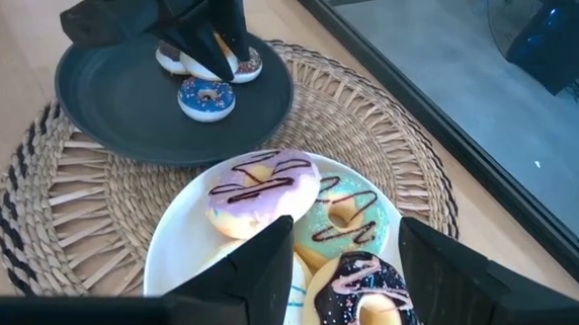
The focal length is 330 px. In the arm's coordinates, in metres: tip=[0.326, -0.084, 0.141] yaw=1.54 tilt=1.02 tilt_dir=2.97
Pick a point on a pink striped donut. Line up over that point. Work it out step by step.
Pink striped donut: at (264, 187)
Spot straight below the gripper: (295, 323)
Gap right in the picture ~ -0.028 m
Gap up in the picture ~ 0.073 m
Picture right, in the arm's axes = (cos(yaw), sin(yaw)) = (cos(1.54), sin(1.54)) = (0.031, 1.000)
Picture up, in the arm's axes = (-sin(yaw), cos(yaw)) = (-1.000, 0.031)
Move = gap right * picture right + gap up * picture up = -0.028 * (0.031, 1.000) + 0.073 * (-1.000, 0.031) = (-0.074, -0.026) m
Goal = tip + move = (0.326, -0.084) + (-0.074, -0.026) = (0.252, -0.110) m
Length of the move = sqrt((-0.074)**2 + (-0.026)**2) = 0.078 m
Lined up before moving (within 0.02 m)? 0.078 >= 0.02, so no
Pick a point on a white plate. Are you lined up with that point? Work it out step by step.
White plate: at (165, 252)
Spot straight below the gripper: (295, 323)
Gap right in the picture ~ -0.085 m
Gap up in the picture ~ 0.040 m
Picture right, in the arm's axes = (cos(yaw), sin(yaw)) = (cos(1.54), sin(1.54)) = (0.031, 1.000)
Picture up, in the arm's axes = (-sin(yaw), cos(yaw)) = (-1.000, 0.031)
Move = gap right * picture right + gap up * picture up = -0.085 * (0.031, 1.000) + 0.040 * (-1.000, 0.031) = (-0.043, -0.084) m
Goal = tip + move = (0.326, -0.084) + (-0.043, -0.084) = (0.283, -0.168) m
Length of the move = sqrt((-0.043)**2 + (-0.084)**2) = 0.094 m
Lined up (within 0.02 m)? 0.094 >= 0.02, so no
